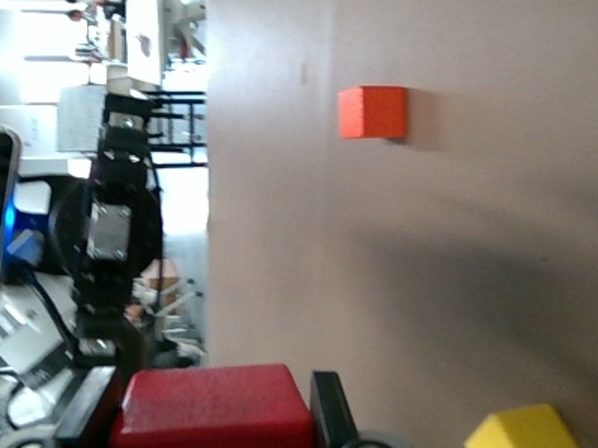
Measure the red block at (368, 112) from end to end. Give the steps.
True size: about 6.8 cm
Opposite edges: (338, 112), (406, 112)
Apparent size = 406 - 338 = 68 px
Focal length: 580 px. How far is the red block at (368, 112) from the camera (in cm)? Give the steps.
Distance from the camera = focal length * true size / apparent size = 580 * 6.8 / 68 = 58.0 cm
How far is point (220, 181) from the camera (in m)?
1.369
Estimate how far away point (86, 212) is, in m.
0.401
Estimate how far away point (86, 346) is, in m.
0.397
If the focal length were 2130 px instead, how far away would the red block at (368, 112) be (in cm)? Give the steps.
Distance from the camera = focal length * true size / apparent size = 2130 * 6.8 / 68 = 213.0 cm
